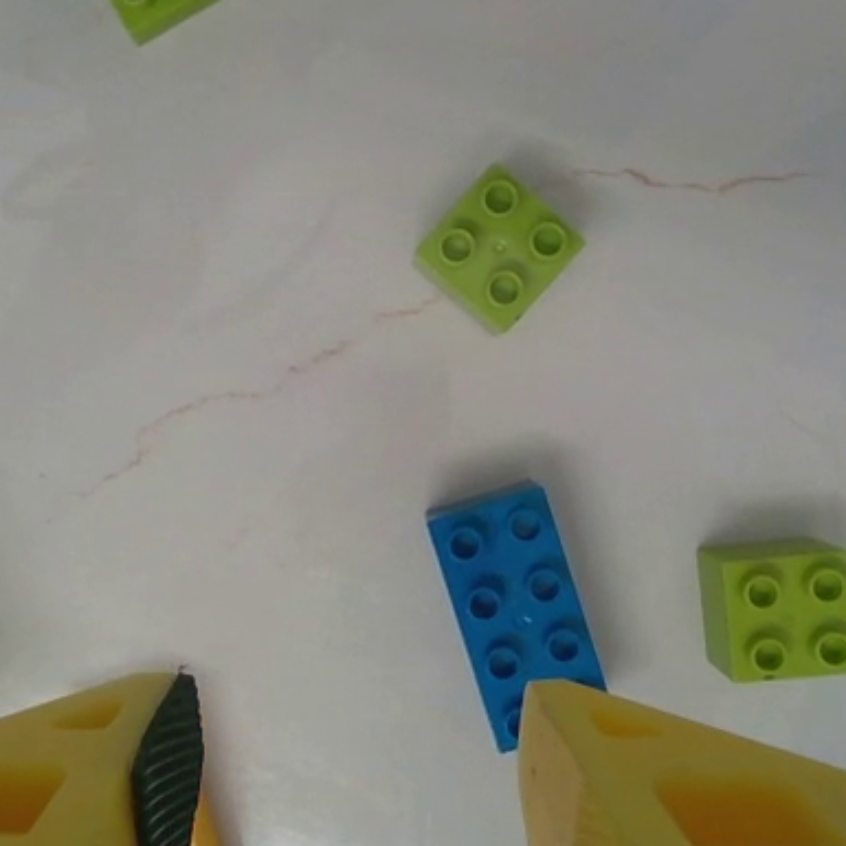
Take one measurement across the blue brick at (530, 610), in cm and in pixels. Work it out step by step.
Actual size ≈ 3.0 cm
Edges: (463, 633), (576, 596)
Size in pixels = √((576 - 463)² + (633 - 596)²) = 119 px
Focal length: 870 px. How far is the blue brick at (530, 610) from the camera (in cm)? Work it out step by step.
Distance = focal length × actual size / size in pixels = 870 × 3.0 / 119 = 21.9 cm
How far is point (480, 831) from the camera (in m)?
0.243
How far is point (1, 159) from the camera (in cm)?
24.8
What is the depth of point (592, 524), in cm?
23.9
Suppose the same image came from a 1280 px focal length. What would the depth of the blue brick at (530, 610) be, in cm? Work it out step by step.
Distance = focal length × actual size / size in pixels = 1280 × 3.0 / 119 = 32.3 cm
